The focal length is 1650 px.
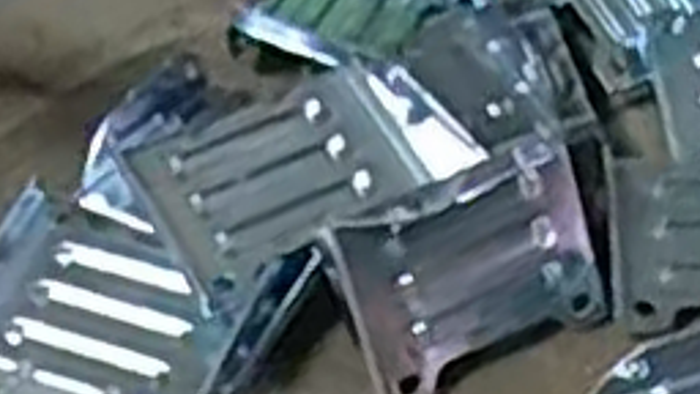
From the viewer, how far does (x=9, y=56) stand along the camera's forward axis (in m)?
0.431

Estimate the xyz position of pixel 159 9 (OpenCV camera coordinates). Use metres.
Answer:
(-0.051, -0.050, 0.444)

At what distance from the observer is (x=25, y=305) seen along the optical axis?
35.3 centimetres

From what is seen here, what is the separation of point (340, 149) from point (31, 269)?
73 mm

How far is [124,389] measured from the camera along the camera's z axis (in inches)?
13.35

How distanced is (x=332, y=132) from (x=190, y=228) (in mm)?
41

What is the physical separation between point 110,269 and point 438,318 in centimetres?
7.2

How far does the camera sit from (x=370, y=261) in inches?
13.49

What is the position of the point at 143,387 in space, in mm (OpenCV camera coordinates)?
(-42, 39, 339)

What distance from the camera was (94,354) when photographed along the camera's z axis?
345mm

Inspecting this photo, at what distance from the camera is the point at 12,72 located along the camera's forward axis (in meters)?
0.428

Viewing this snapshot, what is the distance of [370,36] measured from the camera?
16.53 inches

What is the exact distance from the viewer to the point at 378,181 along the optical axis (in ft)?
1.190

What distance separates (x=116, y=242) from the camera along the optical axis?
1.191 ft

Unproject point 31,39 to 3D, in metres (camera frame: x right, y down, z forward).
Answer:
(-0.083, -0.041, 0.435)

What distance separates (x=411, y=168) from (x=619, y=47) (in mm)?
83
